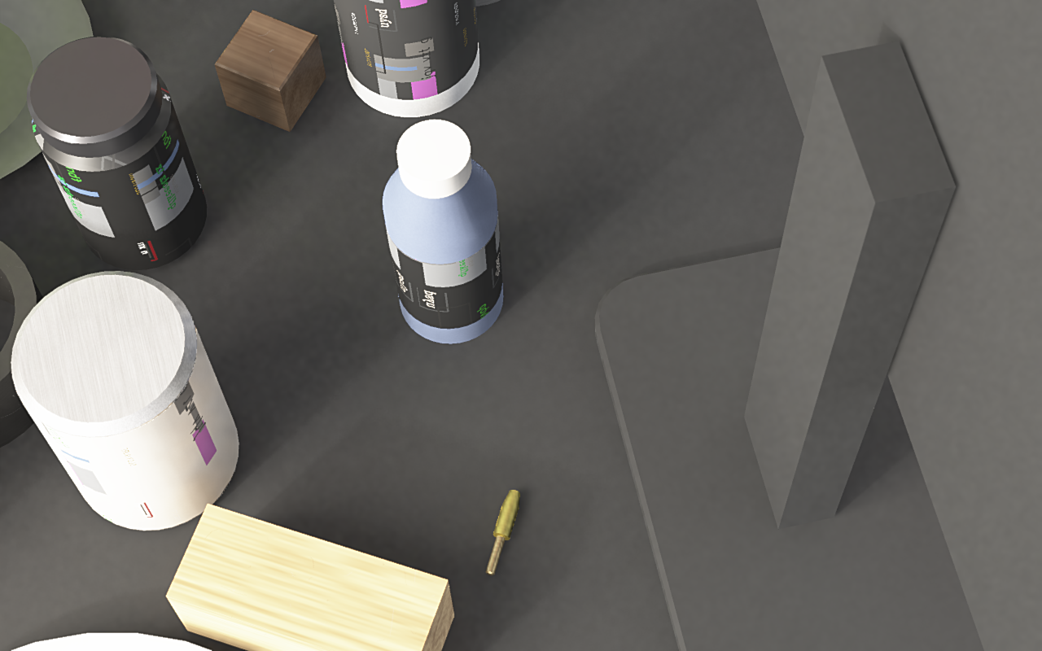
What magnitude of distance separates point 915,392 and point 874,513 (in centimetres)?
16.4

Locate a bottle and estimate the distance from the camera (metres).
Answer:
[444,235], 0.736 metres

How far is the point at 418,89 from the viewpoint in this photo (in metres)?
0.856

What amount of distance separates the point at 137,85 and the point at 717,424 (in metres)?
0.293

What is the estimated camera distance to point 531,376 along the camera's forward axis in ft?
2.654

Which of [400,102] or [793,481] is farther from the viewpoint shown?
[400,102]

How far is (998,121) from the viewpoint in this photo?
48.3 centimetres

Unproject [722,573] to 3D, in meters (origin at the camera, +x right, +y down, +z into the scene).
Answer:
(0.086, 0.106, 0.752)

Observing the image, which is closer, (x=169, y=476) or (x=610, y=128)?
(x=169, y=476)

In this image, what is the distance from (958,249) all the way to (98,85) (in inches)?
15.34

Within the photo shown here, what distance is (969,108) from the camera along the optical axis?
0.504m

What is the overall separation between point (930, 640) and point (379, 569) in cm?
23.2

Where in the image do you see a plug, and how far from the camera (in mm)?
[503,528], 767 mm

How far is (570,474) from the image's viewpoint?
78.6cm

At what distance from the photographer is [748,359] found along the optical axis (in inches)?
31.47

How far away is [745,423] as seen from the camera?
2.574 ft

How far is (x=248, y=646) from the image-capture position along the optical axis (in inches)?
29.32

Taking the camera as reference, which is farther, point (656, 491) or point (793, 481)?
point (656, 491)

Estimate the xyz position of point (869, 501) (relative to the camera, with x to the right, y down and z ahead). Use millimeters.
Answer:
(152, 77, 766)
